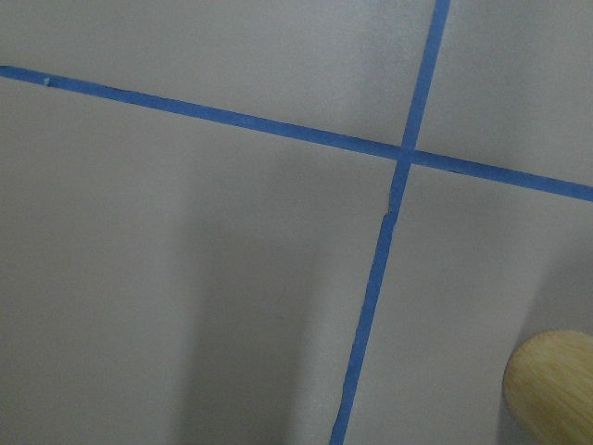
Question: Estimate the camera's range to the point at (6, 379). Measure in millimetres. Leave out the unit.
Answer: 351

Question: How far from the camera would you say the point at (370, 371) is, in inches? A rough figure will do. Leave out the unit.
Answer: 13

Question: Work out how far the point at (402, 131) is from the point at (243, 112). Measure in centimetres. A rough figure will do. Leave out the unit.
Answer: 12

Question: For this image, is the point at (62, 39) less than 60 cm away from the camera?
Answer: Yep

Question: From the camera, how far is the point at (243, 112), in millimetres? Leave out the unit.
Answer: 326

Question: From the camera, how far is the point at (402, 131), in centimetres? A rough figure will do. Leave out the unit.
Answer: 31

